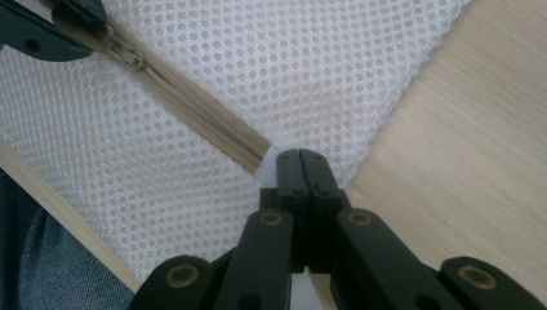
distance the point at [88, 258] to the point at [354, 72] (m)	0.17
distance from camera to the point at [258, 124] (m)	0.11
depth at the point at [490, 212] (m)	0.11
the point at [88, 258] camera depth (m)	0.16
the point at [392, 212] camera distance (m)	0.11
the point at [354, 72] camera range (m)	0.11
